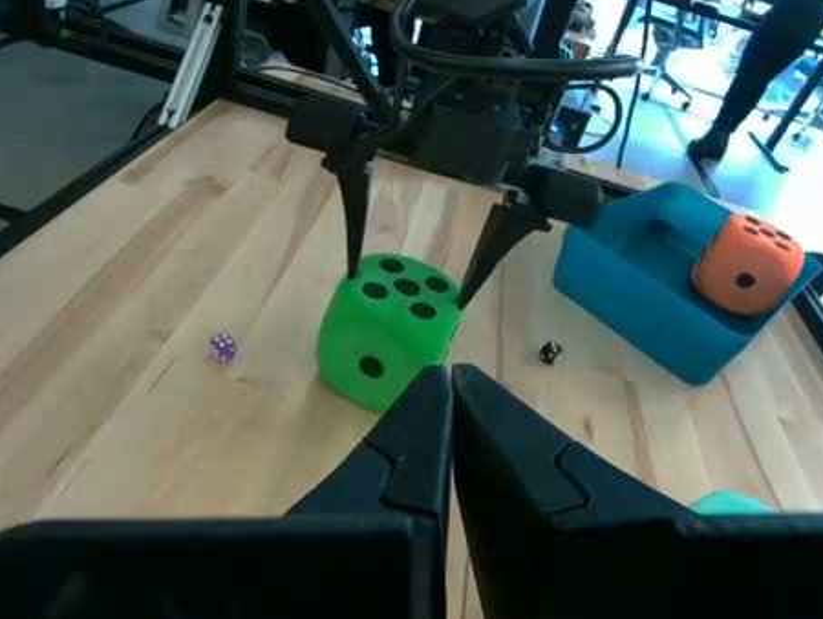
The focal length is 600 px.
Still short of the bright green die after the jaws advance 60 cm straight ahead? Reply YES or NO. NO.
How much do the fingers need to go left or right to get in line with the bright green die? 1.7 cm to the left.
